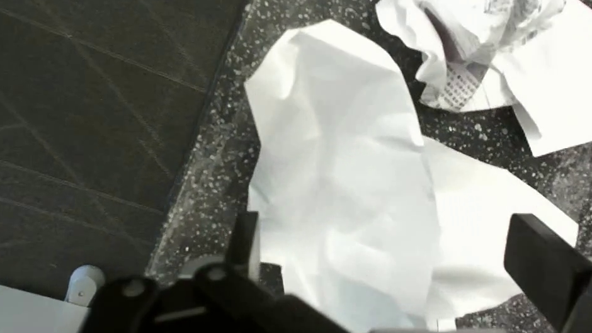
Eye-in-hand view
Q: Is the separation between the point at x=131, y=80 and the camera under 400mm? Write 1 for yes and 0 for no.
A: 0
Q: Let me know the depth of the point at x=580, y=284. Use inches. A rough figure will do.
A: Around 5in.
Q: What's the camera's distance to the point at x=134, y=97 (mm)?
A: Around 1023mm.
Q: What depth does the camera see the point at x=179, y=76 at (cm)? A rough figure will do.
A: Around 103cm.
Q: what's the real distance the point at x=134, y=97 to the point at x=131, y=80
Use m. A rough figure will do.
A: Around 0.04m.
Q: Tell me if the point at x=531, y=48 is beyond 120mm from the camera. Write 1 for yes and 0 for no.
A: 1
